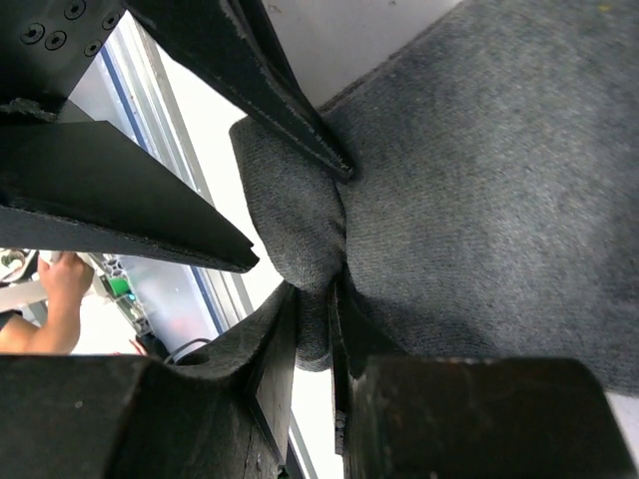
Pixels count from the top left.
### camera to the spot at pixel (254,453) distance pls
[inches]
2.8in

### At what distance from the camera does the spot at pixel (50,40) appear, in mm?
102mm

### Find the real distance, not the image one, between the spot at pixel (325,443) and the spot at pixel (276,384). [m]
0.202m

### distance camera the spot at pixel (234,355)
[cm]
7.7cm

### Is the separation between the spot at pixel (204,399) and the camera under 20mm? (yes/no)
no

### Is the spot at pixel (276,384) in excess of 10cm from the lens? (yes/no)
no

